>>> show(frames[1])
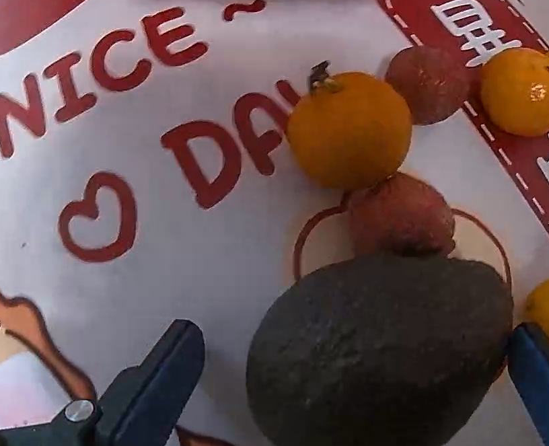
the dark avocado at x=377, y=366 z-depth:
80mm
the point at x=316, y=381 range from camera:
80mm
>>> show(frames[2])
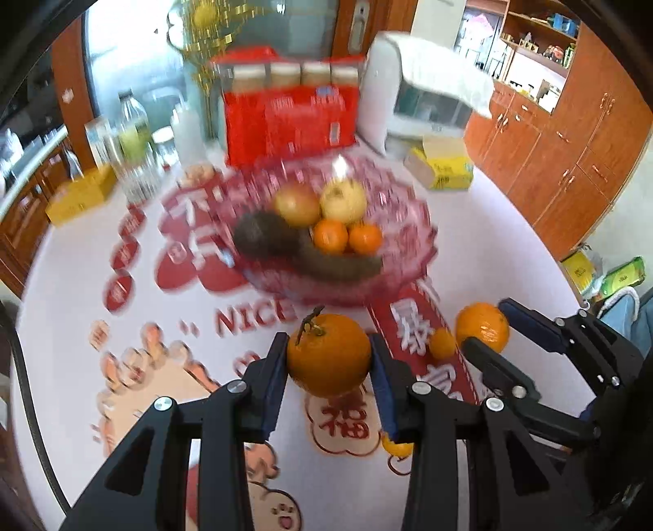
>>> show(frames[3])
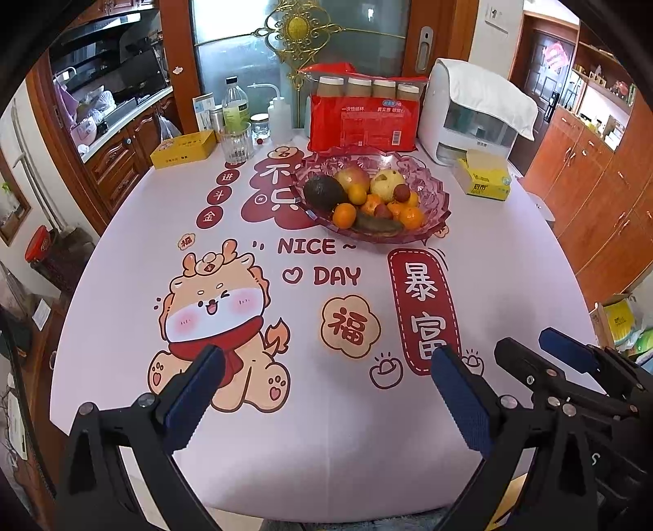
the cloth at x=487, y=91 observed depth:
365mm
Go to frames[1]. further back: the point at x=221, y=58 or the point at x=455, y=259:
The point at x=221, y=58
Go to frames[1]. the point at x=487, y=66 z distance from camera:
149mm
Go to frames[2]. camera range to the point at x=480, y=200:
484mm
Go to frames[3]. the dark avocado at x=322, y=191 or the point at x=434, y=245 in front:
The dark avocado at x=322, y=191
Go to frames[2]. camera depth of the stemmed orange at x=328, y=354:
98mm
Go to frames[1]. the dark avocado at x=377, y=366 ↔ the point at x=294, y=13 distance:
147mm
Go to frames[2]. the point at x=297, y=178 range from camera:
363mm
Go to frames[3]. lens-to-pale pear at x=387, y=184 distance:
411mm
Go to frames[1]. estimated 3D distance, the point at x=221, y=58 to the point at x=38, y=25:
89mm
